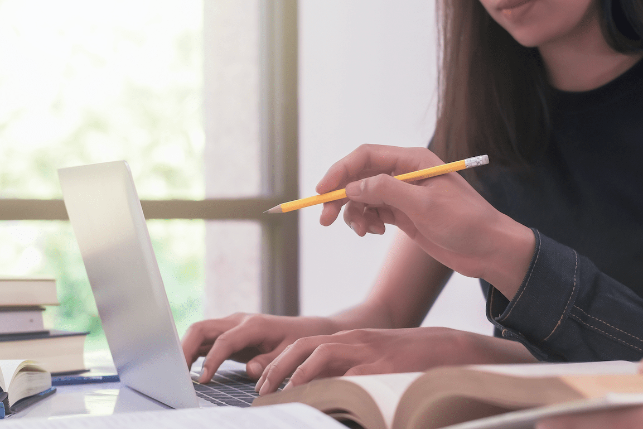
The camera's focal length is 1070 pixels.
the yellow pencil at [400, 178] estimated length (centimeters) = 19.4
